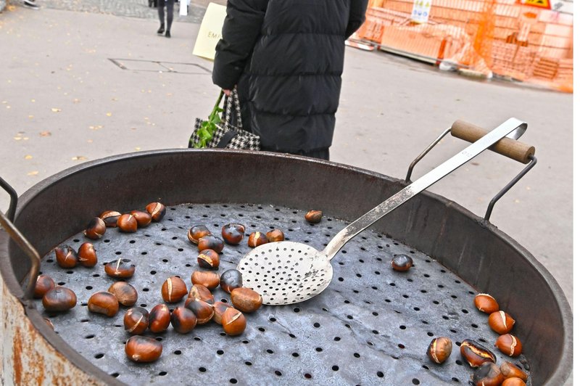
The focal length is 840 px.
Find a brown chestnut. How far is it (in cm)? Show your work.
Location: (143, 349)
Edges: (125, 347), (162, 351)
Size in the image = √((162 - 125)² + (351 - 347)²) = 37 px
Physical size ≈ 3.5 cm
Depth = focal length × physical size / size in the image = 840 × 3.5 / 37 = 79.5 cm
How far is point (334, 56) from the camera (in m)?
1.44
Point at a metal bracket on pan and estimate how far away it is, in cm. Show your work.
Location: (496, 196)
Edges: (413, 159), (515, 183)
Size in the image = √((515 - 413)² + (183 - 159)²) = 105 px
Physical size ≈ 11.8 cm
Depth = focal length × physical size / size in the image = 840 × 11.8 / 105 = 94.4 cm
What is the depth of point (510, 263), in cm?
92.6
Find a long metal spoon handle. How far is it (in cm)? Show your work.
Location: (422, 184)
Edges: (323, 251), (520, 120)
Size in the image = √((520 - 323)² + (251 - 120)²) = 237 px
Physical size ≈ 26.4 cm
Depth = focal length × physical size / size in the image = 840 × 26.4 / 237 = 93.6 cm
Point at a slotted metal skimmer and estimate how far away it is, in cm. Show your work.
Location: (314, 264)
Edges: (257, 290), (523, 122)
Size in the image = √((523 - 257)² + (290 - 122)²) = 315 px
Physical size ≈ 34.7 cm
Depth = focal length × physical size / size in the image = 840 × 34.7 / 315 = 92.5 cm
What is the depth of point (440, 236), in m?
1.02
